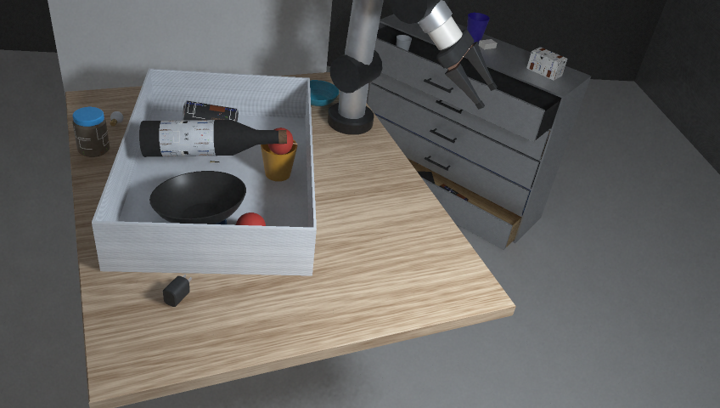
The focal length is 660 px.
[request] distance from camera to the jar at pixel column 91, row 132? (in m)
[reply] 1.48 m
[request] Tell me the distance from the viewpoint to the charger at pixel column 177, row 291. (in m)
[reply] 1.18 m
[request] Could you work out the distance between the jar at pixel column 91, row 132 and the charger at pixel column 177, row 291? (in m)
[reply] 0.52 m
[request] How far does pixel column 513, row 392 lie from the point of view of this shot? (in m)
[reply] 2.27 m
